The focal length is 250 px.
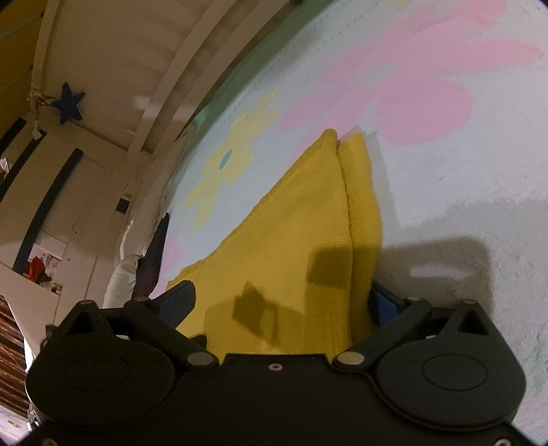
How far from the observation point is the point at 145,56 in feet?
2.570

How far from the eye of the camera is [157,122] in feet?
3.443

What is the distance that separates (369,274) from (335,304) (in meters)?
0.024

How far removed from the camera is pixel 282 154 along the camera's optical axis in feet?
0.945

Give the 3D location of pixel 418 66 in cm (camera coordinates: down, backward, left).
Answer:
(-13.1, -15.6, -11.6)

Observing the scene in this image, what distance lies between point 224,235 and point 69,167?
1.155 m

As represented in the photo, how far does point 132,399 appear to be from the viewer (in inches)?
1.51

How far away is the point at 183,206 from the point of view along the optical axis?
0.612 m

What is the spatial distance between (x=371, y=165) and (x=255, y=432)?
16.9 cm

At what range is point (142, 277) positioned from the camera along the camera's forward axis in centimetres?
64.2

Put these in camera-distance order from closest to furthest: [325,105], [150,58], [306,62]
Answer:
[325,105], [306,62], [150,58]

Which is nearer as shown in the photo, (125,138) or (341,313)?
(341,313)

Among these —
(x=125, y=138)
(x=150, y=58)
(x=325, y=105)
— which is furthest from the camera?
(x=125, y=138)

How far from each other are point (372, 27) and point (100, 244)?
46.95 inches

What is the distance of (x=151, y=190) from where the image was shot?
0.899 meters

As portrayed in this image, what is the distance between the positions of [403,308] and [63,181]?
135.4cm

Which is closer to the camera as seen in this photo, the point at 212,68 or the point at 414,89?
the point at 414,89

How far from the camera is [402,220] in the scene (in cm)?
13.0

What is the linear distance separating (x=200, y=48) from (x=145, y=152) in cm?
62.2

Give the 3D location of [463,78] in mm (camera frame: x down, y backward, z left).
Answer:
(-100, -118, -126)

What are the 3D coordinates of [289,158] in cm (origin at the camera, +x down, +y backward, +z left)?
(-7.3, -26.9, -1.4)

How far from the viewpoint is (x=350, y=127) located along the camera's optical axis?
0.202m
